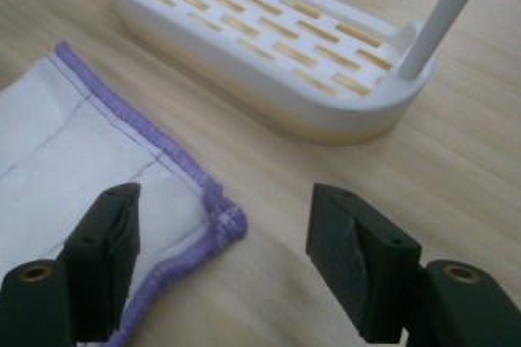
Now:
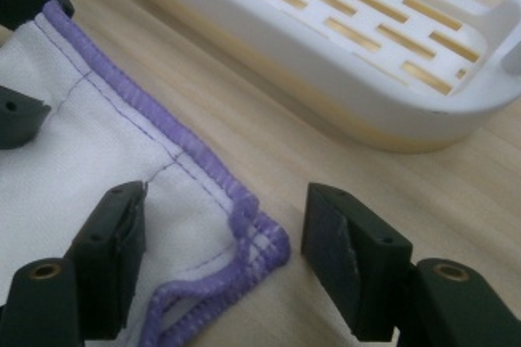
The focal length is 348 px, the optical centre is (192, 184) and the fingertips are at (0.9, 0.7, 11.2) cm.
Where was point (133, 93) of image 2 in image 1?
[123, 109]
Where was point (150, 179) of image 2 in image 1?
[138, 174]
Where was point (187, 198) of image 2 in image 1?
[167, 186]
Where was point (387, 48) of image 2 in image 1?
[323, 64]
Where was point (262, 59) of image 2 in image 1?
[224, 78]
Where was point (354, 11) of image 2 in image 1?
[297, 37]
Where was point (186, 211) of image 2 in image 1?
[167, 195]
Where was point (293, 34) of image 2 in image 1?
[243, 57]
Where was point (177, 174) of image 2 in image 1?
[159, 169]
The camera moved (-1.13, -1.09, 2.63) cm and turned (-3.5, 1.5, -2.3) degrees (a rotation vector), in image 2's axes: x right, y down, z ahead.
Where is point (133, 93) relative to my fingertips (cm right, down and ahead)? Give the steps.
Same point in image 1: (123, 109)
Lens distortion: small
Without the rotation = (123, 109) rotated by (3.5, -1.5, 2.3) degrees = (116, 83)
Parallax in x = 116 - 133 = -17 px
Pixels from centre = 116 - 192 = -76 px
Depth = (focal length · move right - pixels from centre · move ahead) / parallax = (348 · (-1.13) - (-76) · 2.63) / (-17) = (-393.24 - (-199.88)) / (-17) = -193.36 / (-17) = 11.4 cm
Right of the camera = (x - centre x) · depth / focal length = (133 - 192) · 11.4 / 348 = -1.9 cm
Down from the camera = (y - centre y) · depth / focal length = (93 - 184) · 11.4 / 348 = -3.0 cm
From the fingertips = (right, down, depth) - fingertips = (-1.9, -3.0, 11.4) - (0.9, 0.7, 11.2) = (-2.8, -3.7, 0.2) cm
Between the fingers? no
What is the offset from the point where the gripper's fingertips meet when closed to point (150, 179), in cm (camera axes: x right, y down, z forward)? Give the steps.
Same point in image 1: (138, 174)
Lens distortion: small
Without the rotation = (138, 174) rotated by (3.5, -1.5, 2.3) degrees = (129, 150)
Parallax in y = 150 - 179 = -29 px
Pixels from centre = 150 - 184 = -34 px
Depth = (focal length · move down - pixels from centre · move ahead) / parallax = (348 · (-1.09) - (-34) · 2.63) / (-29) = (-379.32 - (-89.42)) / (-29) = -289.9 / (-29) = 10.0 cm
Right of the camera = (x - centre x) · depth / focal length = (150 - 192) · 10.0 / 348 = -1.2 cm
Down from the camera = (y - centre y) · depth / focal length = (179 - 184) · 10.0 / 348 = -0.1 cm
From the fingertips = (right, down, depth) - fingertips = (-1.2, -0.1, 10.0) - (0.9, 0.7, 11.2) = (-2.1, -0.8, -1.2) cm
Between the fingers? maybe
